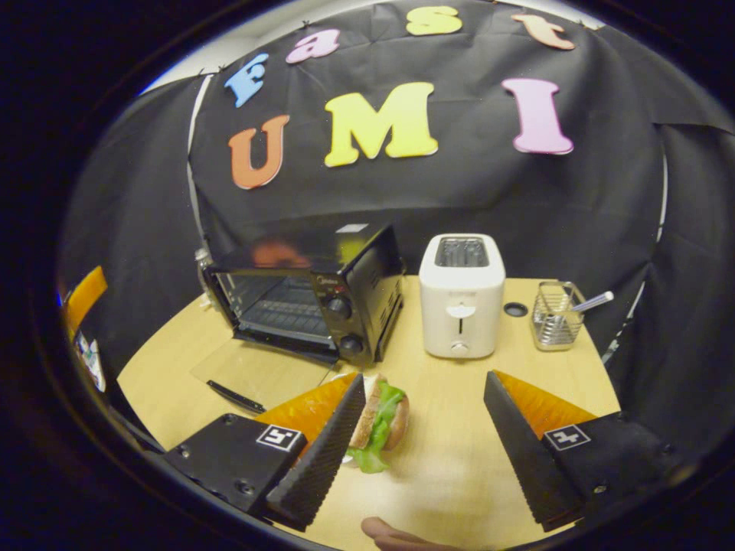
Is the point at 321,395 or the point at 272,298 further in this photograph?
the point at 272,298

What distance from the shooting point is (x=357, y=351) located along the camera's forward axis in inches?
12.49

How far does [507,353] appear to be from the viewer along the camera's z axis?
0.328 m

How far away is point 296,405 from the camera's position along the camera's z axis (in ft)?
0.334

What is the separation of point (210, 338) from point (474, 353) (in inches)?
22.76

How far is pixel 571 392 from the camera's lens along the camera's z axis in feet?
0.690

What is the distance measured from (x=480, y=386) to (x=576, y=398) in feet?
0.478

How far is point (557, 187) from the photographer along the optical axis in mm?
468

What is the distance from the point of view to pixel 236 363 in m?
0.397

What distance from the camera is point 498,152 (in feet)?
1.636

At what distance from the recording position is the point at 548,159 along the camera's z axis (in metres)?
0.445

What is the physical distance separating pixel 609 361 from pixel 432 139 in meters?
1.045

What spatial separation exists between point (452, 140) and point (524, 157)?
0.660 ft

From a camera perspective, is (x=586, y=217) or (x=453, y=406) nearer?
(x=453, y=406)

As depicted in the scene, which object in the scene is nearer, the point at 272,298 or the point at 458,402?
the point at 458,402

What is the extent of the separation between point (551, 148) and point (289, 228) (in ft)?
2.836

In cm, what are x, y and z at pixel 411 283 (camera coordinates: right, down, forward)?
(10.8, 2.3, 60.1)

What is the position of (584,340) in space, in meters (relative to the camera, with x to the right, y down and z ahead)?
(0.366, 0.130, 0.285)

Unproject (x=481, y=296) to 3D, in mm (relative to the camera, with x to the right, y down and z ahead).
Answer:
(142, 30, 286)

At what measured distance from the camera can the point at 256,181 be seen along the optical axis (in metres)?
0.790

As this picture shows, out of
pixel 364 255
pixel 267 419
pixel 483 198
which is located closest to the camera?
pixel 267 419

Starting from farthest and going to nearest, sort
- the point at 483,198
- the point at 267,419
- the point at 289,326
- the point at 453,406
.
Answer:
the point at 483,198 → the point at 289,326 → the point at 453,406 → the point at 267,419

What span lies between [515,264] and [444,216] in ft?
0.842
